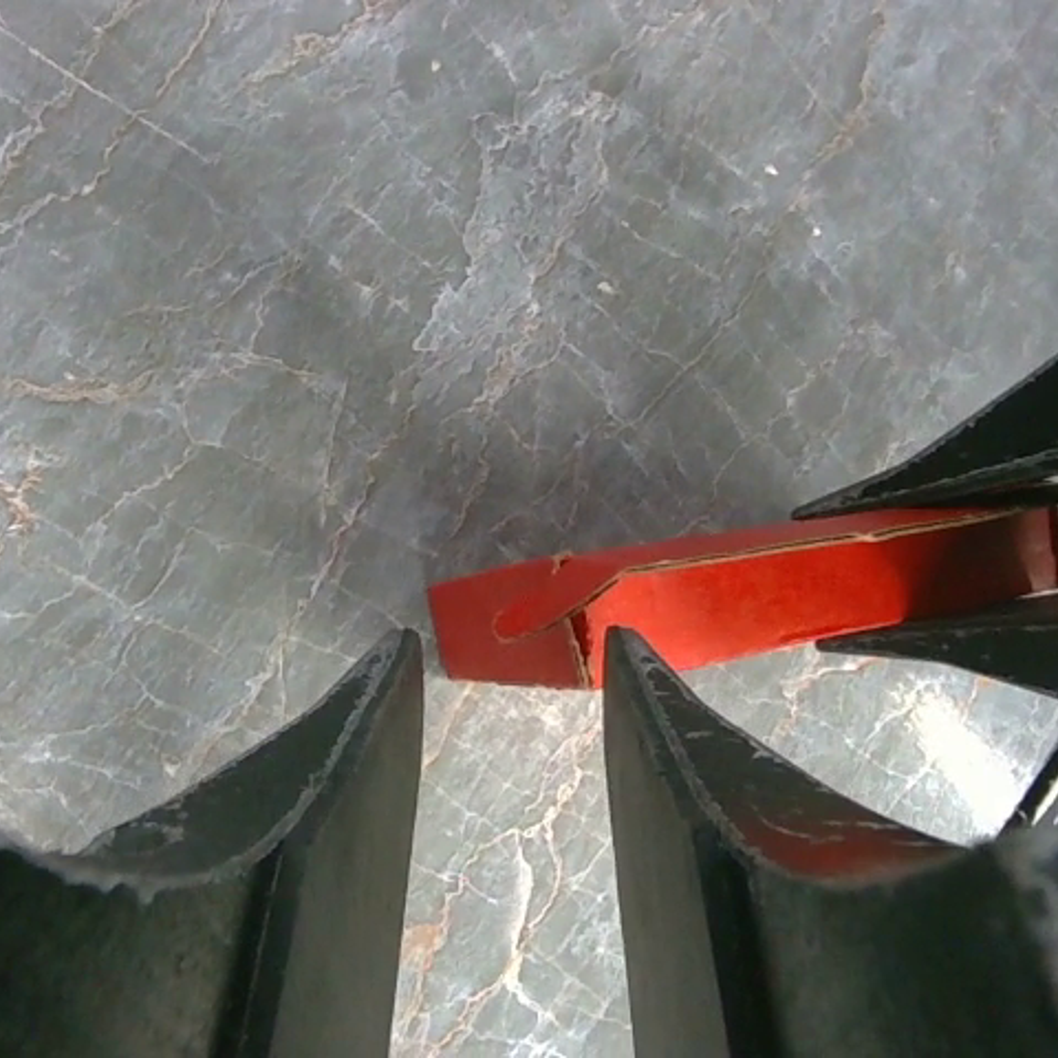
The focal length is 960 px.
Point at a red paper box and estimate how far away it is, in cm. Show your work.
Pixel: (757, 589)
Edges: (739, 531), (757, 651)
Apparent span = √((757 - 739)² + (651 - 531)²) = 121 px
Real span ≈ 2.3 cm
Distance = focal length · real span / apparent span = 960 · 2.3 / 121 = 18.2 cm
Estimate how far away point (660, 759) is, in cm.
9.4
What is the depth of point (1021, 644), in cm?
17.5
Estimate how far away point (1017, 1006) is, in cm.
3.2
